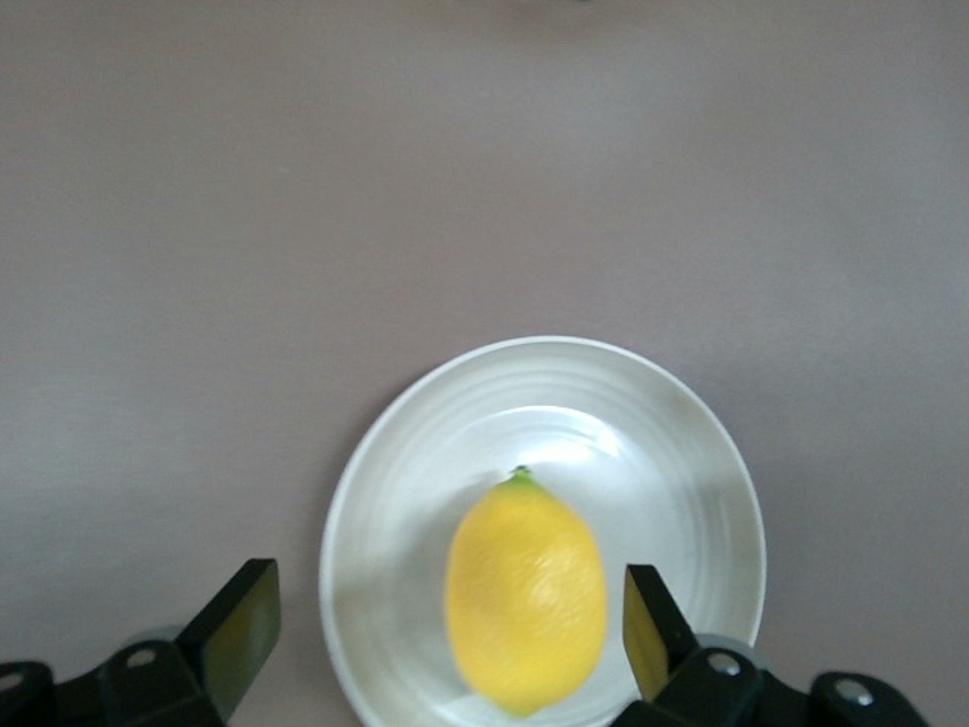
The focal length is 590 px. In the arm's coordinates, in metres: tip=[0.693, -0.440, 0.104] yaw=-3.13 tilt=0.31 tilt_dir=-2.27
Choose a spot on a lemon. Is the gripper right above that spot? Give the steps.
Lemon: at (526, 579)
Going straight down, the gripper lands at: (423, 543)
Error right in the picture ≈ 0.031 m
Error up in the picture ≈ -0.006 m
Picture right, in the arm's axes = (cos(yaw), sin(yaw)) = (cos(-3.13), sin(-3.13)) = (-1.000, -0.012)
Picture up, in the arm's axes = (-sin(yaw), cos(yaw)) = (0.012, -1.000)
Move = error right * picture right + error up * picture up = 0.031 * (-1.000, -0.012) + (-0.006) * (0.012, -1.000) = (-0.031, 0.006) m
Goal = tip + move = (0.693, -0.440) + (-0.031, 0.006) = (0.662, -0.434) m
Length of the move = sqrt((-0.031)^2 + 0.006^2) = 0.032 m
Lined up (within 0.02 m)? 0.032 >= 0.02, so no
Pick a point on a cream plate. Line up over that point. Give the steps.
Cream plate: at (610, 432)
Going straight down, the gripper lands at: (423, 543)
Error right in the picture ≈ 0.088 m
Error up in the picture ≈ 0.047 m
Picture right, in the arm's axes = (cos(yaw), sin(yaw)) = (cos(-3.13), sin(-3.13)) = (-1.000, -0.012)
Picture up, in the arm's axes = (-sin(yaw), cos(yaw)) = (0.012, -1.000)
Move = error right * picture right + error up * picture up = 0.088 * (-1.000, -0.012) + 0.047 * (0.012, -1.000) = (-0.087, -0.048) m
Goal = tip + move = (0.693, -0.440) + (-0.087, -0.048) = (0.606, -0.488) m
Length of the move = sqrt((-0.087)^2 + (-0.048)^2) = 0.099 m
Lined up before the move (within 0.02 m)? 0.099 >= 0.02, so no
